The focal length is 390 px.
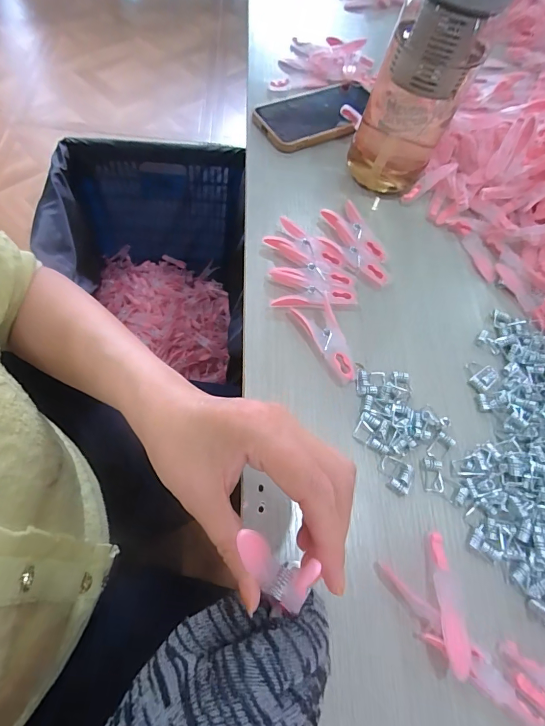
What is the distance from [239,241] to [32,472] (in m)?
1.014

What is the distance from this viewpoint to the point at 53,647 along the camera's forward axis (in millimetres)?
265

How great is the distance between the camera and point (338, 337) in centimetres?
33.3

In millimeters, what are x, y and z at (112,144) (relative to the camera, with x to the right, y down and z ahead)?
(-386, -524, 905)

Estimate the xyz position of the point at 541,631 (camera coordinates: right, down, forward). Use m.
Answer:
(0.170, 0.172, 0.264)

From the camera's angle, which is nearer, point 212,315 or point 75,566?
point 75,566

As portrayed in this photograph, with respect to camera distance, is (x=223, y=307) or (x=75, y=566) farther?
(x=223, y=307)

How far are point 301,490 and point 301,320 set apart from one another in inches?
7.52

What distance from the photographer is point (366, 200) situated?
0.431m

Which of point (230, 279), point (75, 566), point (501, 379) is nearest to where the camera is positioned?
point (75, 566)

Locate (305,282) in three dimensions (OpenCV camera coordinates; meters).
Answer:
(0.028, -0.073, 0.355)

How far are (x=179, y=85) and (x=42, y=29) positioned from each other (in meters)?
0.842

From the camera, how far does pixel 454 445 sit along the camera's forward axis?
0.310 m

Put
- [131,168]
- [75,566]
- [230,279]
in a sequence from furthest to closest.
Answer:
[230,279]
[131,168]
[75,566]

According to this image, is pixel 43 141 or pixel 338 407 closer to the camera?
pixel 338 407

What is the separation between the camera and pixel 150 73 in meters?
1.636

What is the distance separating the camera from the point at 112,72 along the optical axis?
64.70 inches

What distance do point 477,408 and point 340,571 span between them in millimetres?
221

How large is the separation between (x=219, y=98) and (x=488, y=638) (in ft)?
6.121

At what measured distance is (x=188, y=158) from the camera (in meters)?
0.954

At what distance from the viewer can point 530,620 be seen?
0.267 meters

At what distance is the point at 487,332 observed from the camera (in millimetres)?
367

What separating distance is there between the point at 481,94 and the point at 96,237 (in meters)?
0.983
